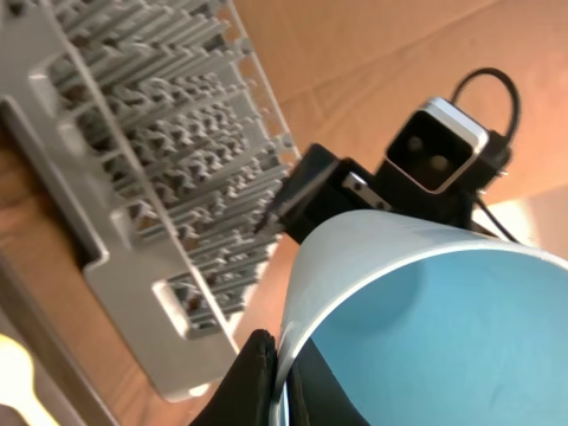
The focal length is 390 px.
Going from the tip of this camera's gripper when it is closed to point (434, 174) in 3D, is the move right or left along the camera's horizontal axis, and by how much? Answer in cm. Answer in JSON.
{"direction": "right", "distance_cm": 9.2}

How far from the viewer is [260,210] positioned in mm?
581

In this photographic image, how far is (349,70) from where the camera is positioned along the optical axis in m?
0.80

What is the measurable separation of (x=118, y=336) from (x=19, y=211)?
0.456 ft

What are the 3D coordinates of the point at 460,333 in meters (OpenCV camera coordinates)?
(0.054, 0.037, 0.117)

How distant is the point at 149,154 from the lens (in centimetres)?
45.2

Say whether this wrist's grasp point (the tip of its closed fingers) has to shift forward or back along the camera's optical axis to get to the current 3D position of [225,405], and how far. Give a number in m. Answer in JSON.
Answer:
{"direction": "back", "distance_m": 0.036}

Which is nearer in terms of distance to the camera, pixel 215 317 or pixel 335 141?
pixel 215 317

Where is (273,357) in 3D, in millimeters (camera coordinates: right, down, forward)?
(-2, 31, 82)

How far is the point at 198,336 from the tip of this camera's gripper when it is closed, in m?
0.27

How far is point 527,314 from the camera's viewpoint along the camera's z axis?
0.318 feet

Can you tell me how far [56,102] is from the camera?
28.9 centimetres

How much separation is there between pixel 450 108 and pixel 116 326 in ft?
1.06

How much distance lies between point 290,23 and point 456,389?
80.5cm

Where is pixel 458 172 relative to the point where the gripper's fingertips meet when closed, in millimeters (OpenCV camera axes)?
(101, -57, 123)

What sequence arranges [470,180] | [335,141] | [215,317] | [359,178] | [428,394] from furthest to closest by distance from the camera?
[335,141]
[215,317]
[359,178]
[470,180]
[428,394]

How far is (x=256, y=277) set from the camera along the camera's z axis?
473 millimetres

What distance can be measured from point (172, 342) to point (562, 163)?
0.86 m

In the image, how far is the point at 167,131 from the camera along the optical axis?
50.1cm

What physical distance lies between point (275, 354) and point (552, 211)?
9.735 feet

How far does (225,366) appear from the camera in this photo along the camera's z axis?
1.140ft

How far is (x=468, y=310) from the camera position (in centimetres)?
11.5

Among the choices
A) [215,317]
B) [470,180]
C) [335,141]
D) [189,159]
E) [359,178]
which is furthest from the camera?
[335,141]

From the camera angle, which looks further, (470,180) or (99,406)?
(99,406)

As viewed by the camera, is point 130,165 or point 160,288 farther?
point 160,288

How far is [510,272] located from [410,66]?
0.78m

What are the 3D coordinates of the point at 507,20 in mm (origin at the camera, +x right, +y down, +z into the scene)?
(416, -359, 720)
